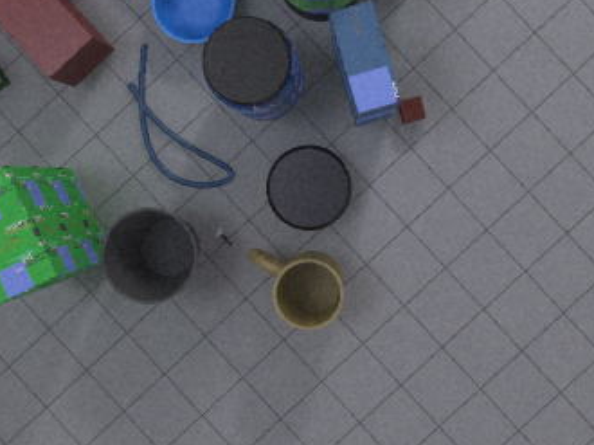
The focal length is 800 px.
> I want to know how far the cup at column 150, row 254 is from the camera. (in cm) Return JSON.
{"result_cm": 83.0}
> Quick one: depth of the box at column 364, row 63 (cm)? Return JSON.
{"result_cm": 63.8}
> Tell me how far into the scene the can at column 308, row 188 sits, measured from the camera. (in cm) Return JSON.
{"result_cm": 78.4}
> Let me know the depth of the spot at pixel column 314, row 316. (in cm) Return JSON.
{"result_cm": 79.9}
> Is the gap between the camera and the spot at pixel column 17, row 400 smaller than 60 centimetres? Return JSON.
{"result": false}
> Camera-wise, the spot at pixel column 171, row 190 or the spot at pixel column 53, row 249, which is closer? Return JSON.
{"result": "spot at pixel column 53, row 249"}
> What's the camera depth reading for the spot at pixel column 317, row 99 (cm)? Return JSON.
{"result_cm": 81.4}
